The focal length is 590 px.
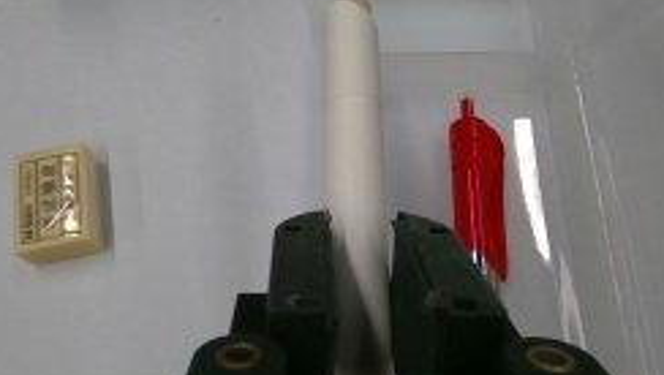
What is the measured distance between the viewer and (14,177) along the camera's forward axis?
0.571ft

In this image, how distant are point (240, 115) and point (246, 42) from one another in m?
0.03

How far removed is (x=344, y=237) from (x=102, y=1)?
0.558 feet

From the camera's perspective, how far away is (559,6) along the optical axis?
0.22 metres

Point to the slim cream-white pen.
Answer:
[355, 164]

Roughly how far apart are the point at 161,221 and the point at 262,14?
0.09 m

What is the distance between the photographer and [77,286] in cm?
17.3

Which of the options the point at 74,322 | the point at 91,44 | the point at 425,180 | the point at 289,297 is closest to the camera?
the point at 289,297

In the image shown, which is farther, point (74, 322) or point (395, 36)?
point (395, 36)

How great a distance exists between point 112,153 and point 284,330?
0.467 ft

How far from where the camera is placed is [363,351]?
0.09 meters

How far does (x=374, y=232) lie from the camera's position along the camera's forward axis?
96 mm

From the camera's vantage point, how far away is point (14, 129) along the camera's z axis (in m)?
0.20

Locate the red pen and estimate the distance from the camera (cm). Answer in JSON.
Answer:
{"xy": [474, 183], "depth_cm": 17.7}

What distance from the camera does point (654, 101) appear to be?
199 millimetres

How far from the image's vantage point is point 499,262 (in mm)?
168

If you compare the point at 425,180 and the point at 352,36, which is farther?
the point at 425,180

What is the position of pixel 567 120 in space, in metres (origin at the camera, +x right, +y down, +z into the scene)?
(0.076, -0.022, 0.198)

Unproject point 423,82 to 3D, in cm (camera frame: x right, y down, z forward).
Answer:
(3.0, -3.5, 20.4)
